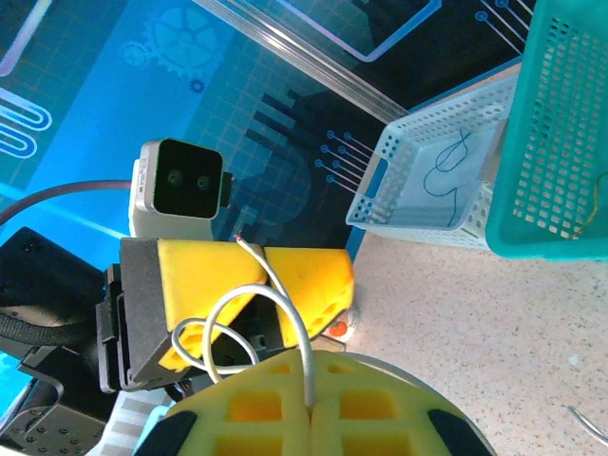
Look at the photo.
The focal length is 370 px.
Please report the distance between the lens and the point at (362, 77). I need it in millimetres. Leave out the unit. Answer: 831
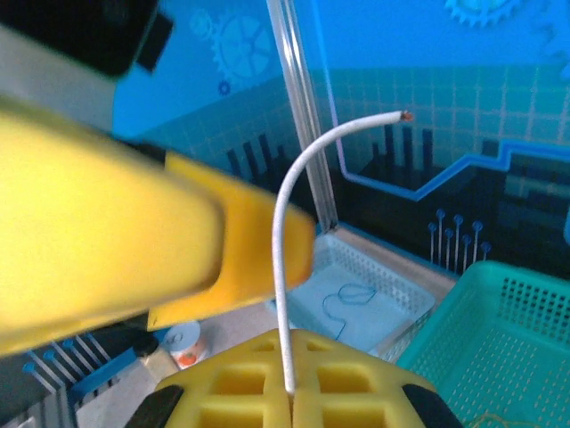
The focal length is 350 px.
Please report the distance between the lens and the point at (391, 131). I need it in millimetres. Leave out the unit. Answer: 682
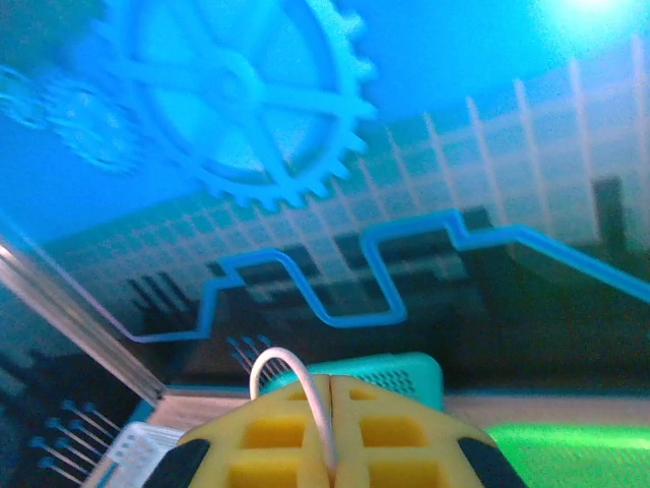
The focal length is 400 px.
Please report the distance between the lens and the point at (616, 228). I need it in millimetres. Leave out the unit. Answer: 357
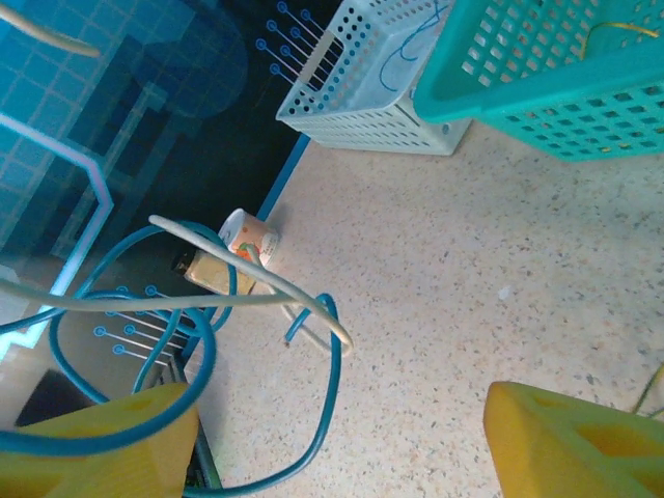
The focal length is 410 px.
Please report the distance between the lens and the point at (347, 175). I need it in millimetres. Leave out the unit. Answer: 500
